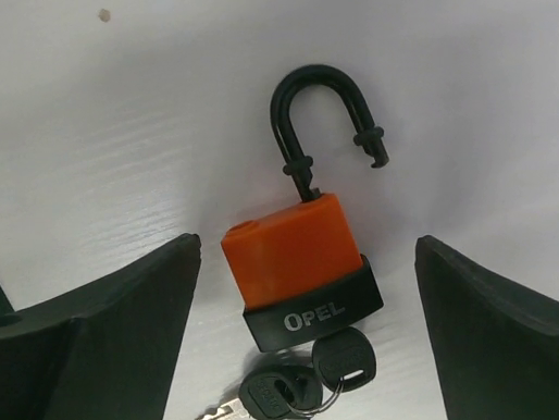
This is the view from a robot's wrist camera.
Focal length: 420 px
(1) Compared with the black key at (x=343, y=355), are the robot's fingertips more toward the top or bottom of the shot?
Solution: top
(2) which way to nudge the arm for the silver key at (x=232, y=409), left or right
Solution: left
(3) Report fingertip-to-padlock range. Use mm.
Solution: about 16 millimeters
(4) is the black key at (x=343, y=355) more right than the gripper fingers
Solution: yes
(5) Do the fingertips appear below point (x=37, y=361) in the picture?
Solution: no
